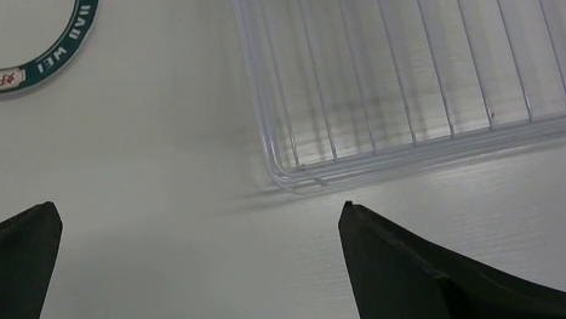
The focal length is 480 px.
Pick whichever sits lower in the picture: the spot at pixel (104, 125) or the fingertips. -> The fingertips.
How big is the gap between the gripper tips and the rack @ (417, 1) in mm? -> 324 mm.
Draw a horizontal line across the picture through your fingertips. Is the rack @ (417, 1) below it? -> No.
